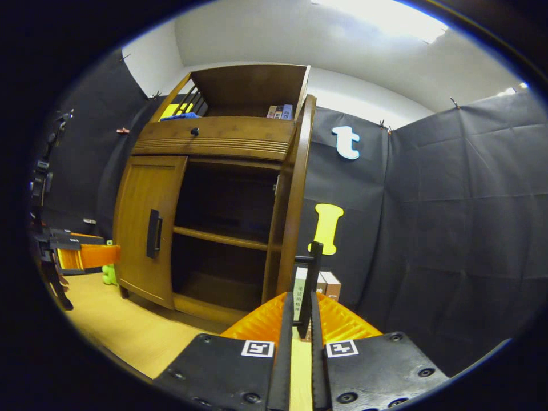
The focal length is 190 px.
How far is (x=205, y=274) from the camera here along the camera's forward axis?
0.741 metres

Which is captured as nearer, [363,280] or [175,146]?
[175,146]

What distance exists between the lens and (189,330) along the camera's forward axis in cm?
44.7

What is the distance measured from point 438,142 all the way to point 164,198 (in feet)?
4.057

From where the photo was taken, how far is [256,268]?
0.751 meters

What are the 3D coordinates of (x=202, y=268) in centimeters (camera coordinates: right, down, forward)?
(-33.4, 32.0, 75.2)

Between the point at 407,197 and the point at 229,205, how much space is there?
93.2 cm

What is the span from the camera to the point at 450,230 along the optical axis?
0.501m

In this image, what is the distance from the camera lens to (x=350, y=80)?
155.9 cm

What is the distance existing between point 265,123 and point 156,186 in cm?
37.9

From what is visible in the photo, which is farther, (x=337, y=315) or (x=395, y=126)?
(x=395, y=126)

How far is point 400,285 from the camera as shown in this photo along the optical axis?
68.6cm

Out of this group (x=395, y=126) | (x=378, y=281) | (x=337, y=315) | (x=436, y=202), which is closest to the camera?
(x=337, y=315)

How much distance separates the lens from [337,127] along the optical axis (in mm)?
1079

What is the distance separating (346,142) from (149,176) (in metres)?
1.078

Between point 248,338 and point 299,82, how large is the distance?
0.955 meters

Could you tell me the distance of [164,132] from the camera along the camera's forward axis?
1.628 ft

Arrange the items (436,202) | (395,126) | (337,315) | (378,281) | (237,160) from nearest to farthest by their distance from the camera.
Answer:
(337,315)
(237,160)
(436,202)
(378,281)
(395,126)

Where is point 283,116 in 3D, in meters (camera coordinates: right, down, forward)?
(0.031, -0.447, 0.728)

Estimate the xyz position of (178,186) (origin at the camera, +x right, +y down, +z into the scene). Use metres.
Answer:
(-0.269, -0.059, 0.461)

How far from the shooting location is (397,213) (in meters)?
0.864

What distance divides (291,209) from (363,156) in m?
1.104

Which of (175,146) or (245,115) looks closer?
(175,146)
